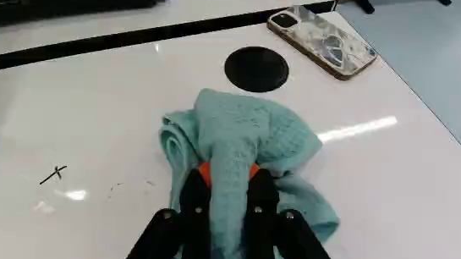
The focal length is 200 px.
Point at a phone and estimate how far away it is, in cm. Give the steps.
Location: (322, 43)
Endpoints: (281, 10), (363, 69)
Span in the image = √((363 - 281)² + (69 - 10)²) = 101 px
True span ≈ 16.3 cm
Depth = focal length × true span / span in the image = 200 × 16.3 / 101 = 32.3 cm
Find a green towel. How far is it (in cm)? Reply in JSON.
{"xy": [261, 118], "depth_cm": 16.0}
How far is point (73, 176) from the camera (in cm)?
20.3
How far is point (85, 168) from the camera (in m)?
0.208
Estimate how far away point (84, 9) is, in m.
0.327
